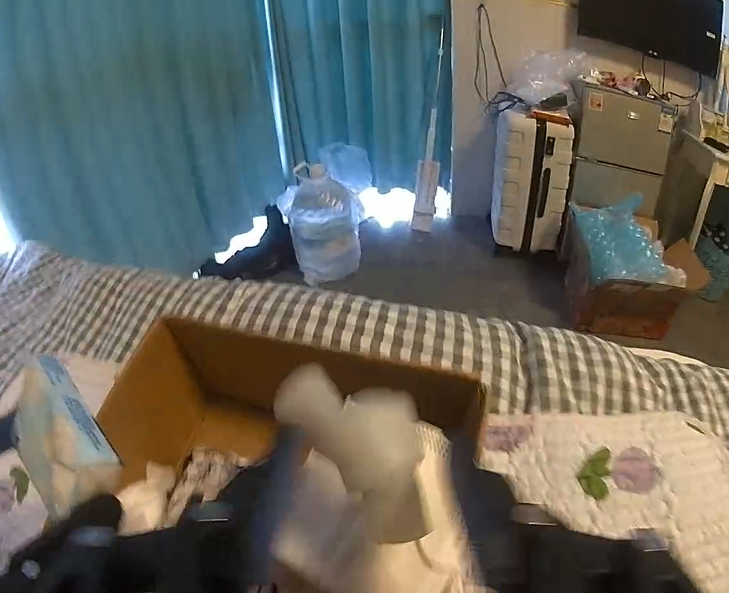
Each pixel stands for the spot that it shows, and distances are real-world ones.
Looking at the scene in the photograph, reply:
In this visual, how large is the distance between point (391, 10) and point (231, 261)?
1.40 metres

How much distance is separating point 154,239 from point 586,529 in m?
1.49

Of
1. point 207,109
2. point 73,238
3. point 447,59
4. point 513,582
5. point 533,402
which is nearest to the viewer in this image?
point 513,582

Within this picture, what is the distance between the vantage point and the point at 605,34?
47.76 inches

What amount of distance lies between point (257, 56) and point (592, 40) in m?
1.55

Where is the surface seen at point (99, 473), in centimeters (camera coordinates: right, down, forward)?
(-9.3, 5.9, 10.8)

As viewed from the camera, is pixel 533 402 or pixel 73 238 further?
pixel 73 238

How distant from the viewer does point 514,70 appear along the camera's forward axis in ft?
4.96

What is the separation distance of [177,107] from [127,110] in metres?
0.26

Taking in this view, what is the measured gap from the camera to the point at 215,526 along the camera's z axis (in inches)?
2.78

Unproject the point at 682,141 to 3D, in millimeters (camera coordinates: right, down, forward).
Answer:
(1406, -738, 1280)

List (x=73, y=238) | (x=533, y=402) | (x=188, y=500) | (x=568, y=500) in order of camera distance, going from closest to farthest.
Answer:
(x=188, y=500) → (x=568, y=500) → (x=533, y=402) → (x=73, y=238)

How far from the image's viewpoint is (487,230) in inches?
74.06

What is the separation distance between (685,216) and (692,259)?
36.9 cm

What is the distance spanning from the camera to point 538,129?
128.7 centimetres

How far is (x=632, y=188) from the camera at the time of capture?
4.290ft

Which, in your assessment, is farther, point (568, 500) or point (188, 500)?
point (568, 500)

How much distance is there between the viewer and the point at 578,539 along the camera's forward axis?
0.07 m

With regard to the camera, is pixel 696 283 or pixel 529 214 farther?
pixel 529 214

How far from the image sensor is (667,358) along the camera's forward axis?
1.164 feet

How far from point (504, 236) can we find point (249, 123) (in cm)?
127.9

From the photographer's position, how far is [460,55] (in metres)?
1.56

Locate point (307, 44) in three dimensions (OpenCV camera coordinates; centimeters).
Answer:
(-28.4, -126.7, 171.8)
